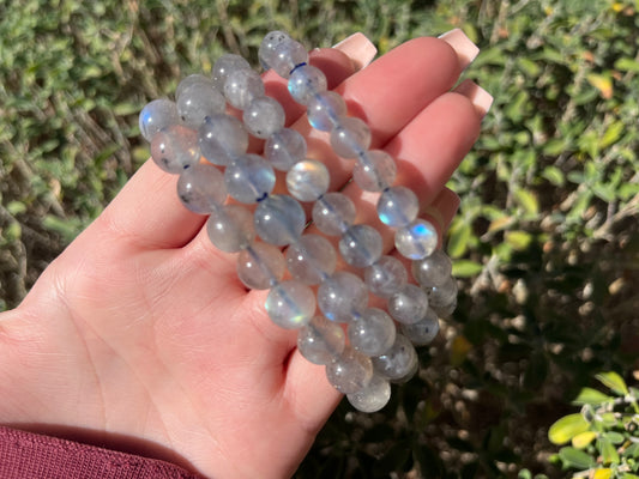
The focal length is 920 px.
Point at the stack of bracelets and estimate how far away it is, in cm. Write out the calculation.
Position in the image: (284, 218)
Endpoints: (198, 74), (414, 373)
Apparent size = sqrt((414 - 198)**2 + (373 - 74)**2) = 369 px
Real size ~ 7.4 cm
Distance from the camera = focal length * real size / apparent size = 920 * 7.4 / 369 = 18.4 cm
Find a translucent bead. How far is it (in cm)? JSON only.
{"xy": [279, 219], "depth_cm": 17.9}
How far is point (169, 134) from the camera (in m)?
0.183
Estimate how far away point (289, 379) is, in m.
0.196
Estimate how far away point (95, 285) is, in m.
0.193
